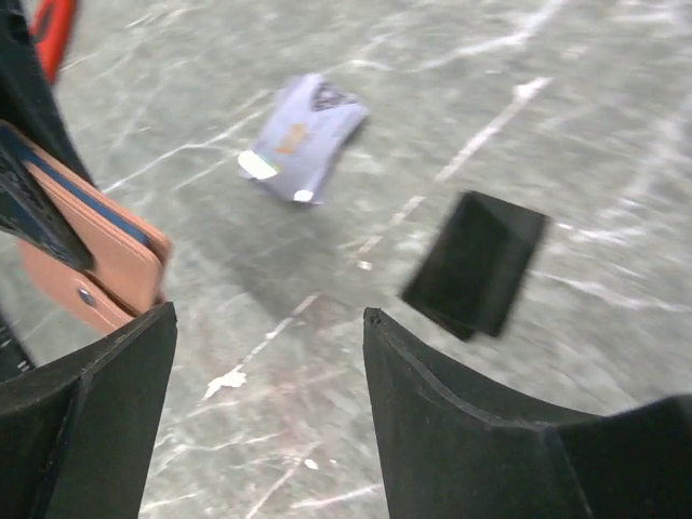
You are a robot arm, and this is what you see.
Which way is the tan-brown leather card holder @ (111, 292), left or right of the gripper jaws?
left

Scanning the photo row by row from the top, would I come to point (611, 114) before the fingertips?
yes

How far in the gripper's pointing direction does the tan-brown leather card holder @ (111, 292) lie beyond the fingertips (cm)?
2.9cm

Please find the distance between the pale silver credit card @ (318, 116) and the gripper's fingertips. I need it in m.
0.231m

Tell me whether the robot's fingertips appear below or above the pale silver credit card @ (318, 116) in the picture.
below

